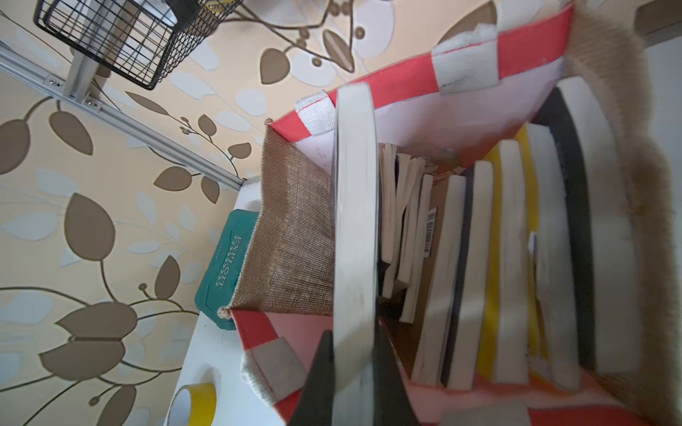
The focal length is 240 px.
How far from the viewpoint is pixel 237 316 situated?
0.20 metres

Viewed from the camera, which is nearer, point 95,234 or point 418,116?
point 418,116

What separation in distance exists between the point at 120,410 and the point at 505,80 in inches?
37.73

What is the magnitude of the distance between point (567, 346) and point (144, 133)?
0.91 metres

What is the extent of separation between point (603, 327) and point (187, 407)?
0.70m

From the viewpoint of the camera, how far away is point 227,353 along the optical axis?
1.801 ft

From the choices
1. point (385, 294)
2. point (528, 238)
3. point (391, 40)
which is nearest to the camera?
point (528, 238)

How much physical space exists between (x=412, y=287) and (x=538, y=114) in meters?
0.14

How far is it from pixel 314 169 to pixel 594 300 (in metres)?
0.28

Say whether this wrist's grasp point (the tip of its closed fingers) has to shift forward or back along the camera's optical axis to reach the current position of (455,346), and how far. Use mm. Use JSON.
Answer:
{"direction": "forward", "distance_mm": 57}

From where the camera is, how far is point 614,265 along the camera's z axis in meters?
0.11

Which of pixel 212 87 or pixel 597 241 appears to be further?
pixel 212 87

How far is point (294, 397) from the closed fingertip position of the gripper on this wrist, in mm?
111

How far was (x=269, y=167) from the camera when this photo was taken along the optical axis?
0.884 ft

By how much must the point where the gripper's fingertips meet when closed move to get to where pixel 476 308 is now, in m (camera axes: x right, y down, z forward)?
(0.082, 0.008, 0.056)

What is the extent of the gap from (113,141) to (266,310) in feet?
2.37

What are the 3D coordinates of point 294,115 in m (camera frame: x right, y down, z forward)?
(-0.054, -0.091, 0.248)

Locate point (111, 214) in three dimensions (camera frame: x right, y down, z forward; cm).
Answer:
(-60.8, 1.5, 61.4)

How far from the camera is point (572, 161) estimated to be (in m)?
0.13

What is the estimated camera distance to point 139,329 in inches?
24.85

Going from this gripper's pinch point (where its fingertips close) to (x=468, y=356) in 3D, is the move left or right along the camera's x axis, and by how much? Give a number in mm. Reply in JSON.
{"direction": "right", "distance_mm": 75}

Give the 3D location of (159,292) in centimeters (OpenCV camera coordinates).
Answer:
(-53.2, 22.1, 67.6)

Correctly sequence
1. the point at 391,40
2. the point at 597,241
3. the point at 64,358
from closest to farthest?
1. the point at 597,241
2. the point at 391,40
3. the point at 64,358

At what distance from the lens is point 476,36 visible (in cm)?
14.2

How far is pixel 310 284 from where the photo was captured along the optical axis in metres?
0.28

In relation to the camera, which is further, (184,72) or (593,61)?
(184,72)

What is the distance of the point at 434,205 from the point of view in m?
0.20
